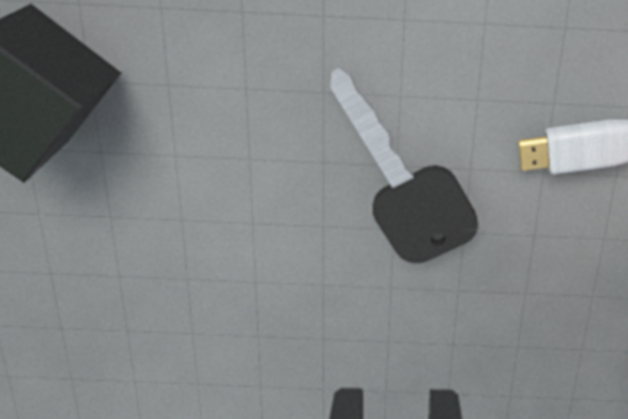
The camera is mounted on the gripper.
Would a move to the left bring the gripper in line with the cube located at (41, 89)?
A) No B) Yes
B)

Should the gripper go up or down in the onboard camera view so it's aimed squarely at the plug located at (581, 146)?
A) up B) down
A)

How far do you have to raise or lower the gripper, in its own frame, to point straight at the cube located at (41, 89)?
A) 33 mm up B) 33 mm down
A)

How far must I push the gripper forward so the fingertips line up with the plug located at (581, 146)?
A) 20 mm B) 38 mm C) 11 mm D) 72 mm
D)

